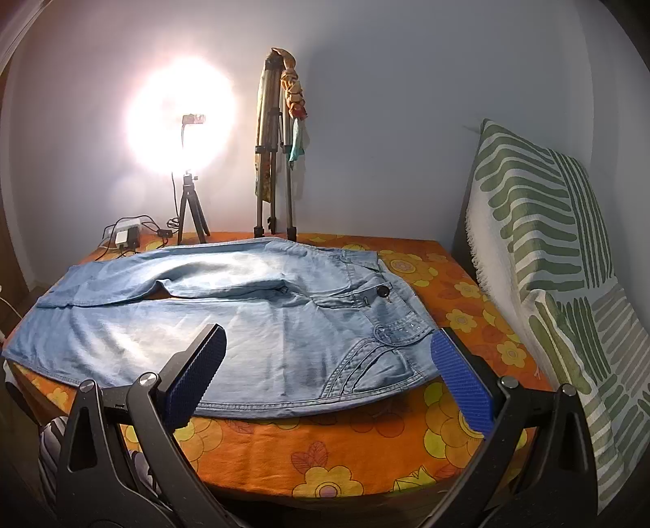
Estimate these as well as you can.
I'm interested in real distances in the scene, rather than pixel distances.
Q1. Next, the distance between the spot at (145,101) and the spot at (452,104). Spell it out.
A1. Eighty-six centimetres

Q2. which of the spot at (466,240) and the spot at (210,286) does the camera see from farther away
A2. The spot at (466,240)

Q3. Can you see whether the spot at (452,104) or the spot at (313,322) is farther from the camera?
A3. The spot at (452,104)

Q4. Give me the depth of the spot at (464,438). Spell it out.
A4. Twenty-three centimetres

